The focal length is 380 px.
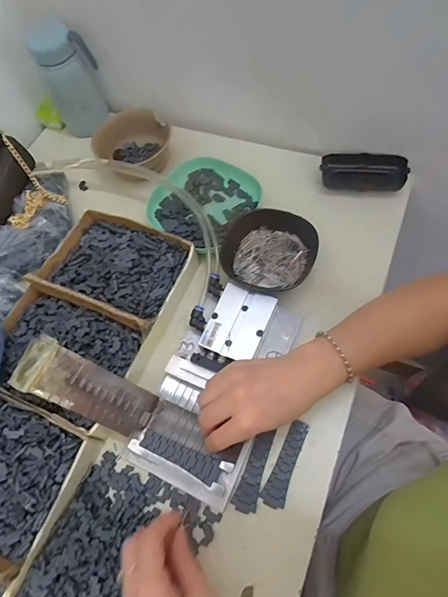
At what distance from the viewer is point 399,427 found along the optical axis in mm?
556

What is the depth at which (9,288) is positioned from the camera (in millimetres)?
468

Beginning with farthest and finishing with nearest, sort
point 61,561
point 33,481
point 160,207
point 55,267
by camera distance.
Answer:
point 160,207 → point 55,267 → point 33,481 → point 61,561

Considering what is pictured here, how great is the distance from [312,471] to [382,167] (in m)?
0.384

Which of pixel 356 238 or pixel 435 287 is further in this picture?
pixel 356 238

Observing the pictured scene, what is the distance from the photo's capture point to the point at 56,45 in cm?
52.0

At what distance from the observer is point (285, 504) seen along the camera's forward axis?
368 millimetres

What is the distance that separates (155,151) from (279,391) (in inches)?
15.97

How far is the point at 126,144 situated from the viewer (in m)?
0.597

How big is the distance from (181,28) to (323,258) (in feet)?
1.221

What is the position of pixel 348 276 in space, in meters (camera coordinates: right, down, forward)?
(0.184, -0.032, 0.566)

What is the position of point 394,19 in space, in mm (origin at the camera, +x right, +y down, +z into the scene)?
(120, -196, 268)

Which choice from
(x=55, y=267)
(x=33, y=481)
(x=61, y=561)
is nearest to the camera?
(x=61, y=561)

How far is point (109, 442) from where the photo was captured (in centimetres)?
41.1

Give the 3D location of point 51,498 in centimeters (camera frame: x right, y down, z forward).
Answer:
(-16.1, 18.8, 35.7)

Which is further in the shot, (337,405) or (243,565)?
(337,405)

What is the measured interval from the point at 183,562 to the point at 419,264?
579 millimetres

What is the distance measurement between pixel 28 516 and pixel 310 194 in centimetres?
49.2

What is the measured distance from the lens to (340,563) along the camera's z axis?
1.424ft

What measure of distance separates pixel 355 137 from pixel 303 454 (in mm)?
393

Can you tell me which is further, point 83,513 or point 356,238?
point 356,238

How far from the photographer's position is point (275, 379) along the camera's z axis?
0.336 meters

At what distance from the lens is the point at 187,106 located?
0.595 metres
